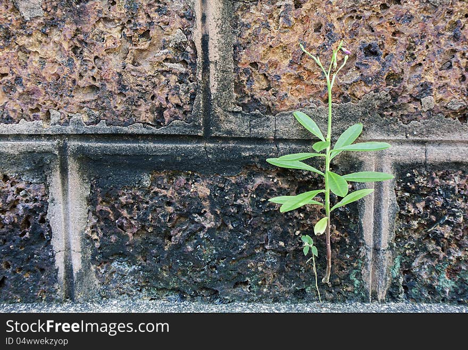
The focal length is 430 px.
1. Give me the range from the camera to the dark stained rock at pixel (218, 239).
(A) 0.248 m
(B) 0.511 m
(B)
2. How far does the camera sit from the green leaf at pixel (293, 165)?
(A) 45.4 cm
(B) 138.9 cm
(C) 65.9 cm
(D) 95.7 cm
(A)
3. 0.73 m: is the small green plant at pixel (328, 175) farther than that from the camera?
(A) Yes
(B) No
(B)
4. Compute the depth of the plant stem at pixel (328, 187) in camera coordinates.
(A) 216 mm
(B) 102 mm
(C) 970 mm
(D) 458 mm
(D)
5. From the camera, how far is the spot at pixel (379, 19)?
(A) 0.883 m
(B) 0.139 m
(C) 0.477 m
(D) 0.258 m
(C)
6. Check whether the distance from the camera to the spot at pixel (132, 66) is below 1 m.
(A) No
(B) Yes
(B)
